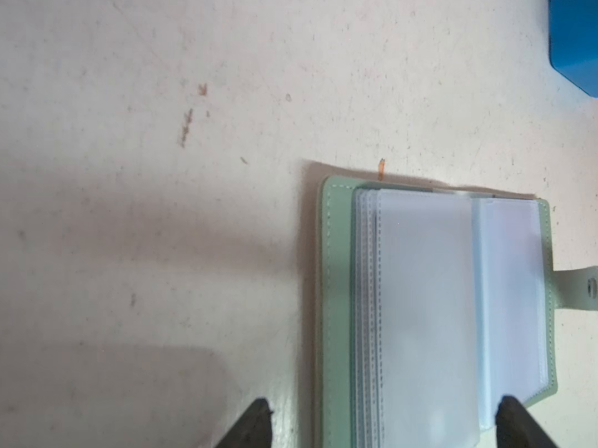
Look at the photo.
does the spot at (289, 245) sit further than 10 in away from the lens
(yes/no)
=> No.
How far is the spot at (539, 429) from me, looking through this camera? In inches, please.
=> About 2.8 in.
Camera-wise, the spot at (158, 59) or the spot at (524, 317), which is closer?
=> The spot at (158, 59).
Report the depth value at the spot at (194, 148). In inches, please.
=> About 4.3 in.
